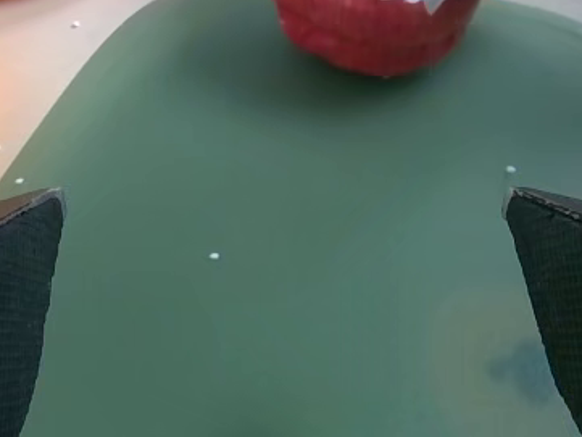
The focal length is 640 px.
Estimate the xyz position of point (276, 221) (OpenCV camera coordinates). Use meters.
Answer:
(-0.004, 0.001, 0.186)

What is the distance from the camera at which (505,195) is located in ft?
0.632

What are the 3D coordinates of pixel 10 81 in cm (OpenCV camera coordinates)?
(-10.6, -5.1, 22.8)

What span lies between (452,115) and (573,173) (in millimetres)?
40

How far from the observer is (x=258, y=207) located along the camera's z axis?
0.189 m

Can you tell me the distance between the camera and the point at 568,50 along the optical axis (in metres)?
0.237

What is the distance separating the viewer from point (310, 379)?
156mm

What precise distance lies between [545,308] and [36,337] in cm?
7.2

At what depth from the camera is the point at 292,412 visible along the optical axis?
0.151 meters

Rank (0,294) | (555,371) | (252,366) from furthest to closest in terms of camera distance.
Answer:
1. (252,366)
2. (555,371)
3. (0,294)

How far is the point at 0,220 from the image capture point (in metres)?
0.076

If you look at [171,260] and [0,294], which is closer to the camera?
[0,294]

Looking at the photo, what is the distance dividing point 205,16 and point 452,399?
0.557 ft

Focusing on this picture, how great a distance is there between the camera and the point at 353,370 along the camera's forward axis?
15.8cm

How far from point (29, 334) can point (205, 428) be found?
2.84 inches

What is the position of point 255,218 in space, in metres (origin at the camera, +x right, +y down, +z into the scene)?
(-0.011, 0.000, 0.186)

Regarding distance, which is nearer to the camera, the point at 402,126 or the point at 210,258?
the point at 210,258

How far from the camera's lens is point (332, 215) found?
7.37 inches

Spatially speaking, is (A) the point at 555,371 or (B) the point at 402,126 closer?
(A) the point at 555,371

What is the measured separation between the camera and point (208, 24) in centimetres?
24.5

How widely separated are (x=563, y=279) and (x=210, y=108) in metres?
0.147

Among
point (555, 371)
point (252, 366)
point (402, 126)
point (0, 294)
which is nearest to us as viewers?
point (0, 294)

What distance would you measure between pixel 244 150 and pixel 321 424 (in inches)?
3.51
